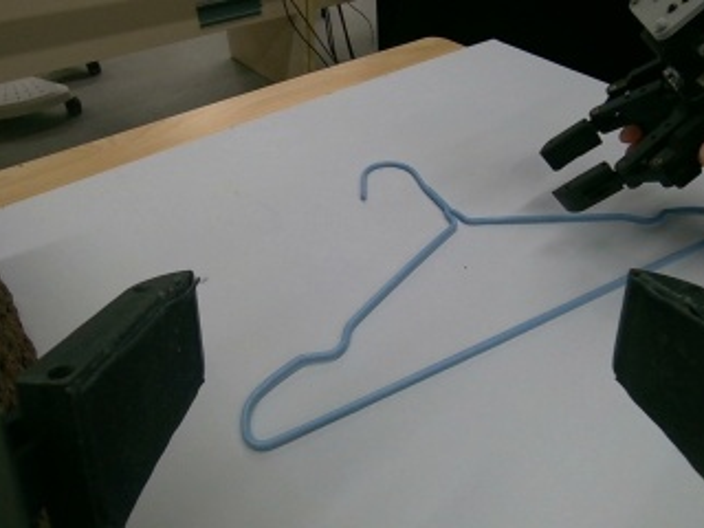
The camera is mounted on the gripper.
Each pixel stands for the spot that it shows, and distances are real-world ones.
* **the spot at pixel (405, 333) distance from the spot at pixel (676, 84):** 22 cm
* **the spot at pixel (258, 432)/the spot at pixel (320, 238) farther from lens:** The spot at pixel (320, 238)
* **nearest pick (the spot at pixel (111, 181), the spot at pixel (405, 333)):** The spot at pixel (405, 333)
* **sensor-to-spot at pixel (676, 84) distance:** 28 cm
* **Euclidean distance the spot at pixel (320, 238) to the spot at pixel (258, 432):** 15 cm
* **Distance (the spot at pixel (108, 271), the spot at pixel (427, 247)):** 22 cm
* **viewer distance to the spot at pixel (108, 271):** 32 cm
